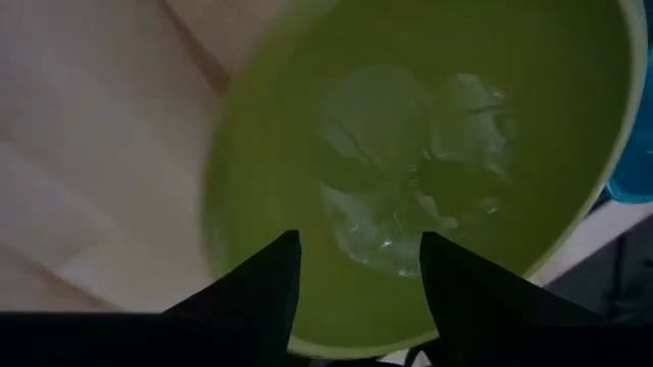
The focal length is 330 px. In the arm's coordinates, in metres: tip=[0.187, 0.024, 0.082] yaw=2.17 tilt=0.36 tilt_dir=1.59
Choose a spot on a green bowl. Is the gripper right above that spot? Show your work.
Green bowl: pixel (429, 133)
Going straight down, the gripper lands at: (298, 135)
Error right in the image ≈ 0.079 m
Error up in the image ≈ -0.004 m
Image right, in the arm's axes = (cos(yaw), sin(yaw)) = (cos(2.17), sin(2.17)) = (-0.564, 0.826)
Image up, in the arm's axes = (-sin(yaw), cos(yaw)) = (-0.826, -0.564)
Move = error right × image right + error up × image up = 0.079 × (-0.564, 0.826) + (-0.004) × (-0.826, -0.564) = (-0.041, 0.068) m
New position = tip + move = (0.187, 0.024) + (-0.041, 0.068) = (0.146, 0.092) m
Distance to move = √((-0.041)² + 0.068²) = 0.079 m
Lined up (within 0.02 m)? 0.079 ≥ 0.02, so no
